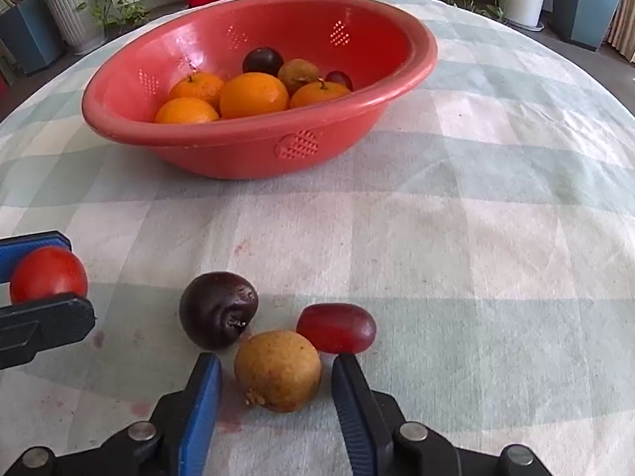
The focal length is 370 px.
Prompt: Determine if the tomato seen at <47, 273> sits right or left of the red colander bowl seen at <303, 147> in the picture.
Response: left

Prompt: is the red grape-like fruit seen at <337, 327> more than 42 mm across
Response: nope

Prompt: is the pale green checked cloth seen at <513, 243> down or up from the red colander bowl seen at <303, 147> in the photo? one word answer
Response: down

Prompt: Regarding the picture, is the dark purple plum down or up from the red colander bowl seen at <303, 147>?
Response: down

